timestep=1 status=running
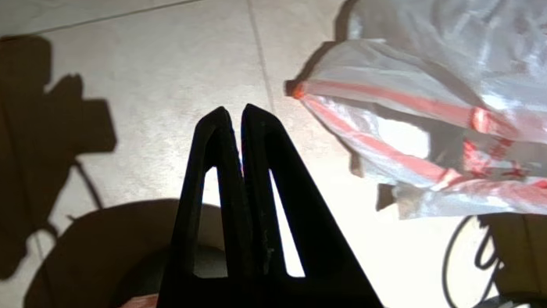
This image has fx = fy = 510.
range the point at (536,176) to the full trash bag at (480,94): 4.7 in
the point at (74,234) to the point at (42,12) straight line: 10.0 in
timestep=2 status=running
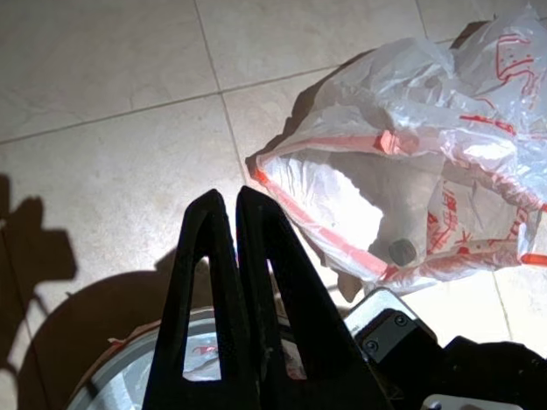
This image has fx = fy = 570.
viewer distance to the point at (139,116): 27.1 in
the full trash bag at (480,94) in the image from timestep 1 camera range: 17.2 in
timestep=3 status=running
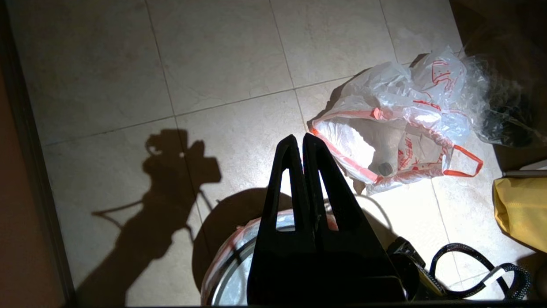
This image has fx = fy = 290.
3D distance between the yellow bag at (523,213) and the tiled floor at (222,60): 31.1 in
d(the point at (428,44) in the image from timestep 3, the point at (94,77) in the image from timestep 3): 33.0 in
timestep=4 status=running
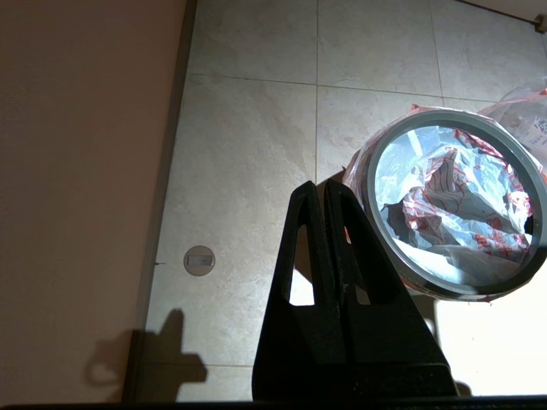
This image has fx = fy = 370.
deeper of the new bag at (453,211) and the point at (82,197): the new bag at (453,211)
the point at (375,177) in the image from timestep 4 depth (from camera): 18.2 in
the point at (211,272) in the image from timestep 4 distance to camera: 27.2 in
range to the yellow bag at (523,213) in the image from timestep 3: 25.4 in
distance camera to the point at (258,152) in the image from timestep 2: 28.2 in
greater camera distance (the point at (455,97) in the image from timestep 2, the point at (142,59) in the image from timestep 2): the point at (142,59) in the image from timestep 2
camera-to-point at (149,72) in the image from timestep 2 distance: 27.4 in
